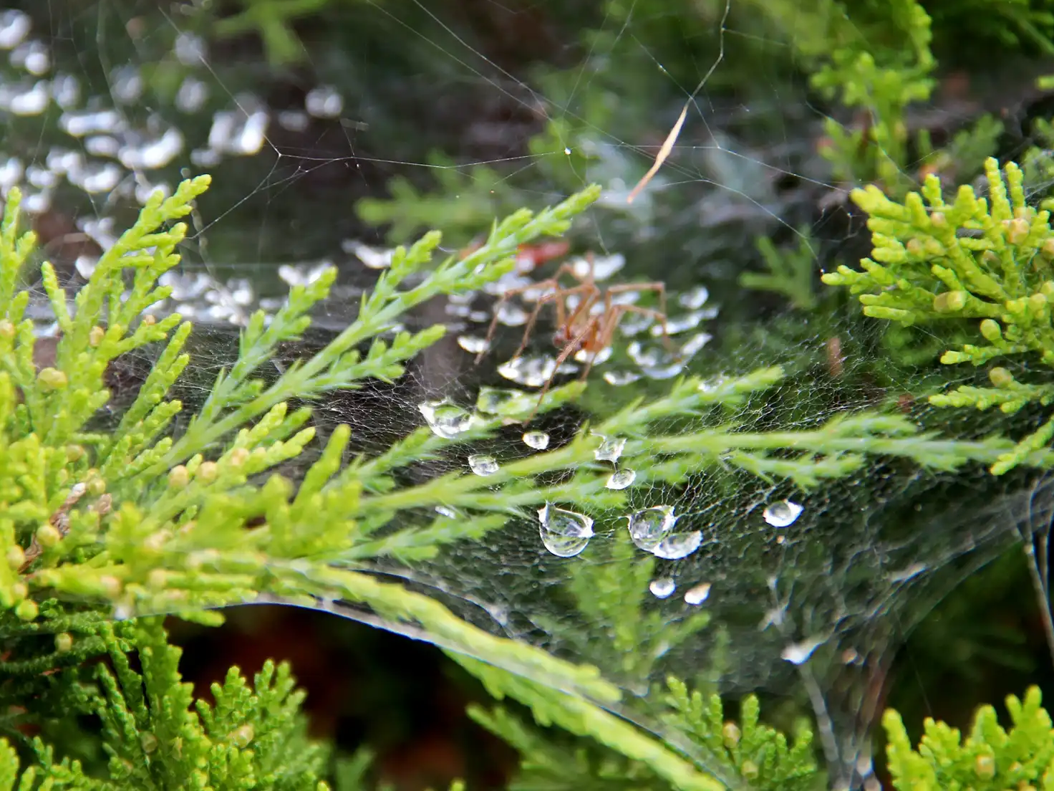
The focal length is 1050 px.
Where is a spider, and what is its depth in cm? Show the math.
Location: (578, 315)
Edges: (485, 334), (665, 298)
Span in the image = √((665 - 485)² + (334 - 298)²) = 184 px
Real span ≈ 2.6 cm
Depth = focal length × real span / span in the image = 1050 × 2.6 / 184 = 14.8 cm
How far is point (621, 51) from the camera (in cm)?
17.8
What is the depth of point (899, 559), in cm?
12.7
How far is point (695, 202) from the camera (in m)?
0.172
